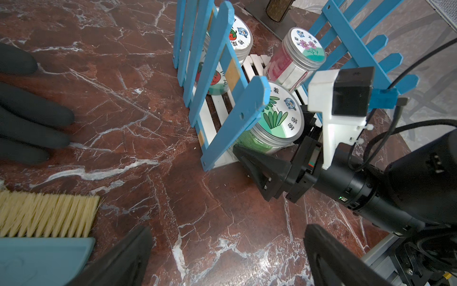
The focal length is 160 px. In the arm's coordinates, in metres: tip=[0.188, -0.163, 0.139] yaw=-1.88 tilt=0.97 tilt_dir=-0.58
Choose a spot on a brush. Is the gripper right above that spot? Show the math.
Brush: pixel (49, 212)
Spot straight below the gripper: (190, 229)
Error right in the image ≈ -0.143 m
Error up in the image ≈ 0.014 m
Image right, in the arm's axes = (cos(yaw), sin(yaw)) = (cos(-1.88), sin(-1.88)) = (-0.304, -0.953)
Image up, in the arm's axes = (-sin(yaw), cos(yaw)) = (0.953, -0.304)
Move = error right · image right + error up · image up = -0.143 · (-0.304, -0.953) + 0.014 · (0.953, -0.304) = (0.057, 0.132) m
New position = tip + move = (0.188, -0.163) + (0.057, 0.132) = (0.245, -0.031) m
Distance to move = √(0.057² + 0.132²) = 0.144 m
Lined up (within 0.02 m)? 0.144 ≥ 0.02, so no
